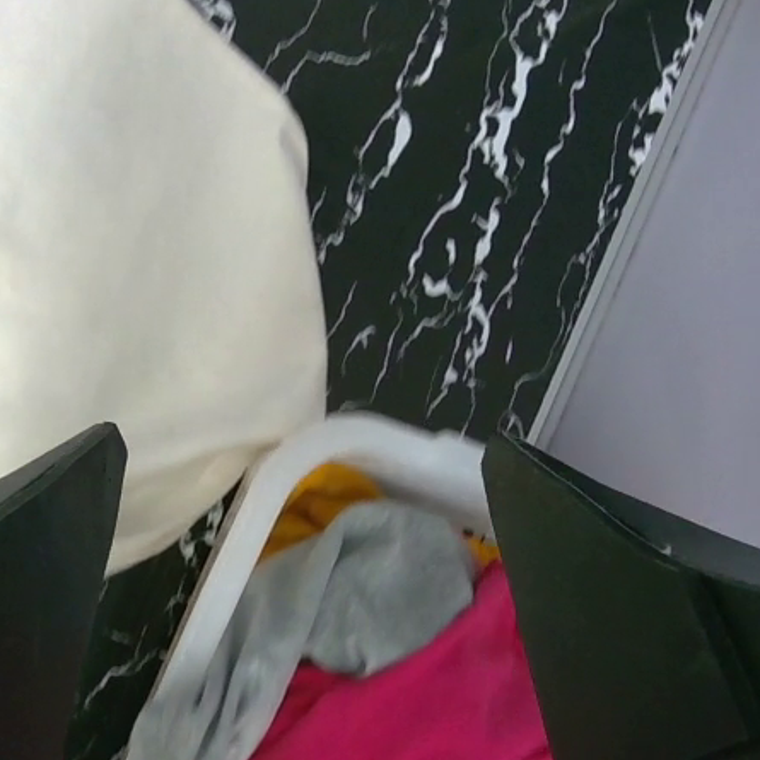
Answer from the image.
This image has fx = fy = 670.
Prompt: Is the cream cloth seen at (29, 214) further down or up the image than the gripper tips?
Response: up

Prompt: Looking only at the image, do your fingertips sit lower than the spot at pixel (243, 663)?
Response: no

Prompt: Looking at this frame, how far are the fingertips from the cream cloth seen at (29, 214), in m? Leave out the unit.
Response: 0.194

